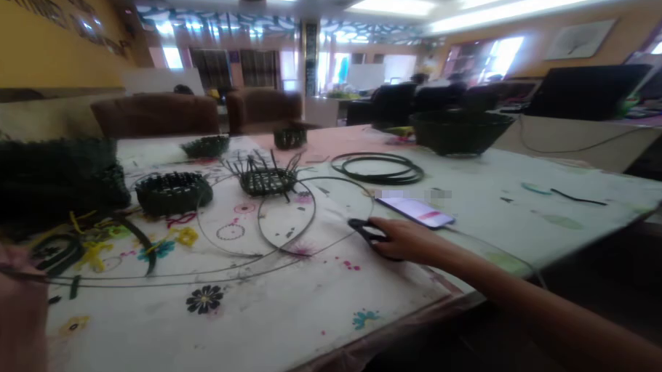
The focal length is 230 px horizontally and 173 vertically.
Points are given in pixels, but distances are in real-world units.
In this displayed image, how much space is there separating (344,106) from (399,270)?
375.0 cm

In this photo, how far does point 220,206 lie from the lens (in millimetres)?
531

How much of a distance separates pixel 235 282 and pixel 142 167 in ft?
2.545

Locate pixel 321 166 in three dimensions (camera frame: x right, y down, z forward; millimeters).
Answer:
(-35, -93, 811)

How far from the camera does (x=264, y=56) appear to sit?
4.723 m

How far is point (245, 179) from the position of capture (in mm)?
633

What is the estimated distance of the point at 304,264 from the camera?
38.8 cm

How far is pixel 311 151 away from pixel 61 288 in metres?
0.857

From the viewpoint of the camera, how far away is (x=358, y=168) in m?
0.808

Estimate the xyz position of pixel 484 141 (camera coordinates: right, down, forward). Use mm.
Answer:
(546, -218, 938)

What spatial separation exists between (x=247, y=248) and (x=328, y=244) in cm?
15.1

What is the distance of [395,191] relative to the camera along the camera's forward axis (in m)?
0.671

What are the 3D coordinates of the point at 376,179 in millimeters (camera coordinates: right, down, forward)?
(136, -29, 743)

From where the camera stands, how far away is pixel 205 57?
13.635ft

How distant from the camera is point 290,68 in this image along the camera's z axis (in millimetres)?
5033

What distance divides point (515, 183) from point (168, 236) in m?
0.938

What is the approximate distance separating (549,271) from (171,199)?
2.451ft

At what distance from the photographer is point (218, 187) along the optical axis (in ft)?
1.992
